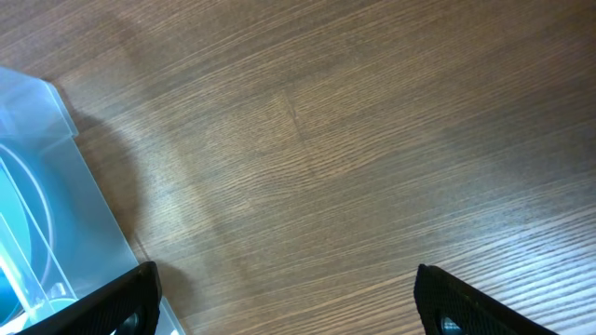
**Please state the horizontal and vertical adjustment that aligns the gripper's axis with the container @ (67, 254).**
20.2 cm to the left / 10.9 cm down

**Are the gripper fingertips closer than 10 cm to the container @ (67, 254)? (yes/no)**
no

